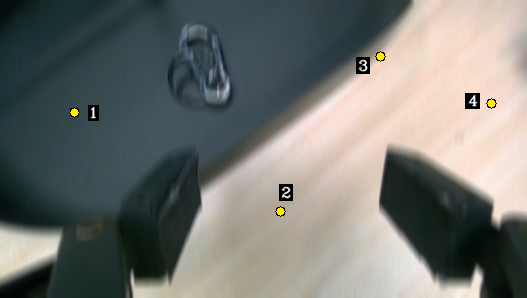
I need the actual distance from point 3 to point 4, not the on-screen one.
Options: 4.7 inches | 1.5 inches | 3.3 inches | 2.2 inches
3.3 inches

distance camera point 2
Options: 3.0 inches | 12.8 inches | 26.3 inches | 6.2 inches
6.2 inches

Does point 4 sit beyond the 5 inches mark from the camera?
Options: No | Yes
Yes

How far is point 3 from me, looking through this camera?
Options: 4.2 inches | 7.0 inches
7.0 inches

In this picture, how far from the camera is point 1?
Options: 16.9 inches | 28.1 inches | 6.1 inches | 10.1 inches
6.1 inches

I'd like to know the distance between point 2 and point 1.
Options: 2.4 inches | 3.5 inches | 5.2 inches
5.2 inches

